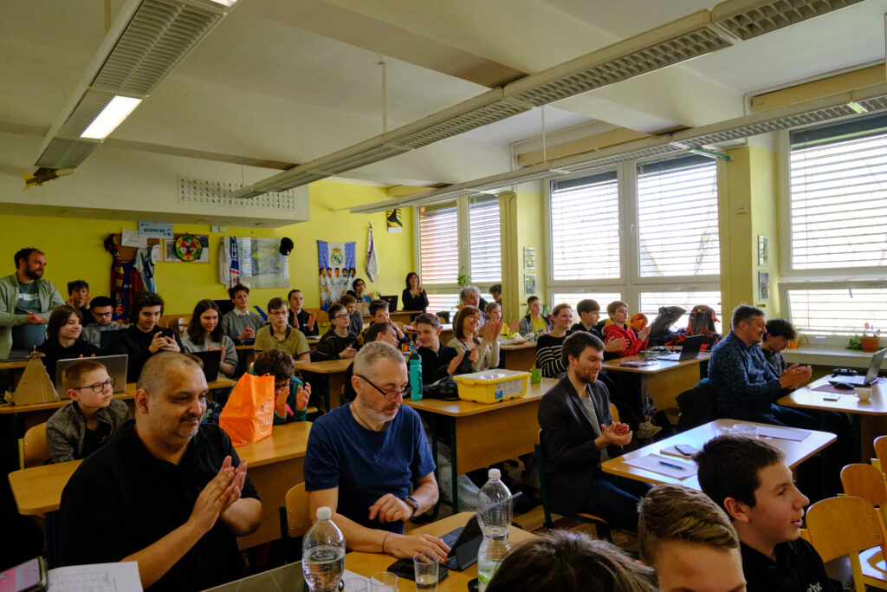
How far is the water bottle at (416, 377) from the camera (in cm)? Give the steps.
Endpoints: (415, 354), (416, 400)
True size ≈ 28.6 cm
Size in the image = √((416 − 415)² + (400 − 354)²) = 46 px
Focal length ≈ 570 px
Distance = focal length × true size / size in the image = 570 × 28.6 / 46 = 354.4 cm
